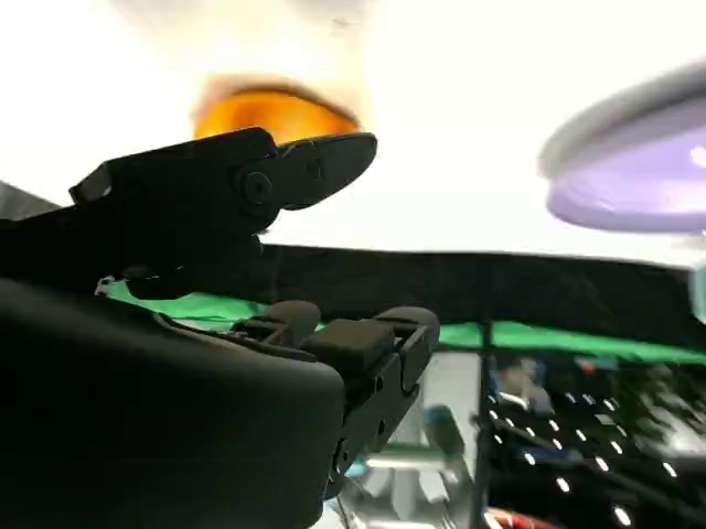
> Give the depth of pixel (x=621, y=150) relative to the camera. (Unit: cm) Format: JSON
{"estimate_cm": 21.6}
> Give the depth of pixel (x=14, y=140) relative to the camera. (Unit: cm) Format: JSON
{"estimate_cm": 33.6}
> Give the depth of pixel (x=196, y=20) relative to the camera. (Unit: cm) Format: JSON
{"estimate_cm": 18.5}
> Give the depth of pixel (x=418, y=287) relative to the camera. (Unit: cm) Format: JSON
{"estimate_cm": 91.7}
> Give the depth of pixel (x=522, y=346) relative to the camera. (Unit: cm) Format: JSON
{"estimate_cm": 97.0}
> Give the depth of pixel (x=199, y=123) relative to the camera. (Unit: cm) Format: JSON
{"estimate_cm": 27.2}
